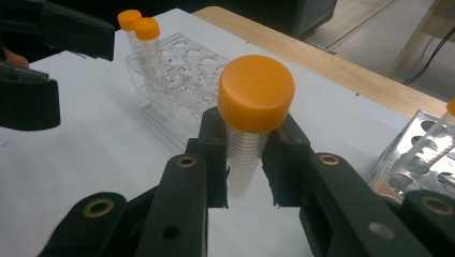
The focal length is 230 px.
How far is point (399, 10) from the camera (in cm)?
217.1
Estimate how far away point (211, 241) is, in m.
0.198
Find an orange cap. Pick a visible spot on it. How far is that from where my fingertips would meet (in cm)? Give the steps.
Where the fingertips would meet: at (245, 146), depth: about 11.2 cm
Orange cap: at (128, 16), depth: about 20.5 cm
Forward = object depth - fingertip depth = 20.5 - 11.2 = 9.3 cm
Right of the fingertips: about -9.6 cm
Down from the fingertips: about -10.8 cm
Distance = sqrt(forward^2 + right^2 + down^2) = sqrt(9.3^2 + (-9.6)^2 + (-10.8)^2) = 17.2 cm
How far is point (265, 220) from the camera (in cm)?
21.0
